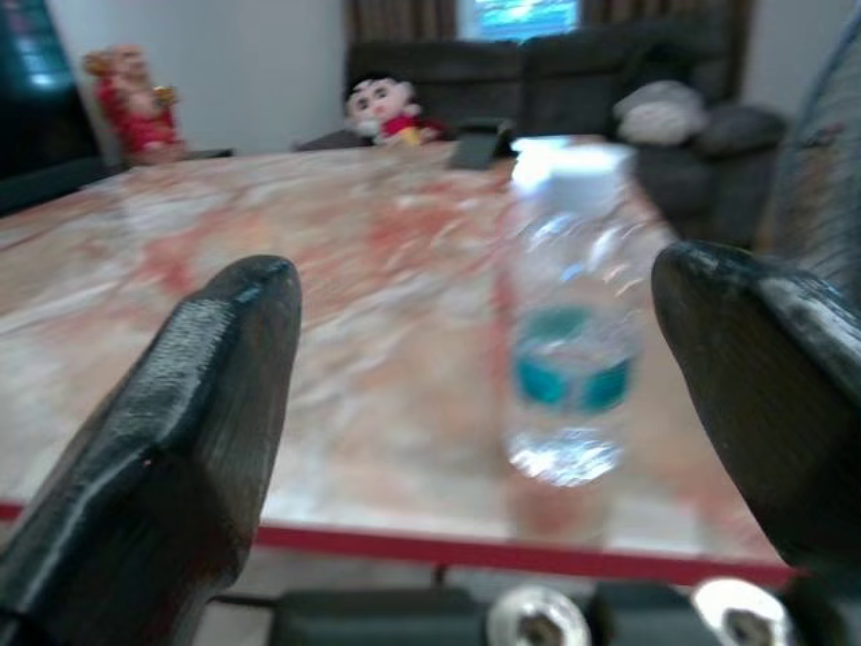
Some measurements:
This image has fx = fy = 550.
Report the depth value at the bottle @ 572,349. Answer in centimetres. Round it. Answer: 20
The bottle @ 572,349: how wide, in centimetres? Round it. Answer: 5
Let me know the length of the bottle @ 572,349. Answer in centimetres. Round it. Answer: 14
